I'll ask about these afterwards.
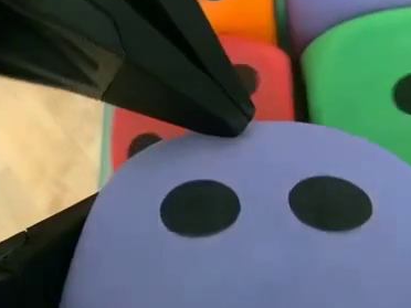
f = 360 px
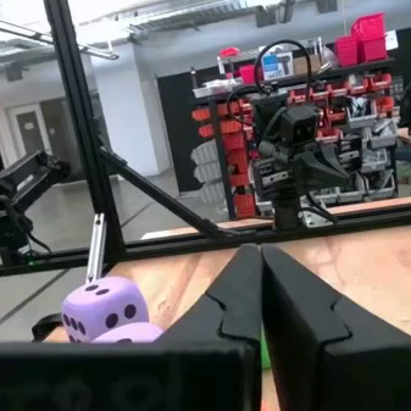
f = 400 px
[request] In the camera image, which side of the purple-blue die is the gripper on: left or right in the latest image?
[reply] right
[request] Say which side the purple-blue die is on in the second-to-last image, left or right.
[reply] right
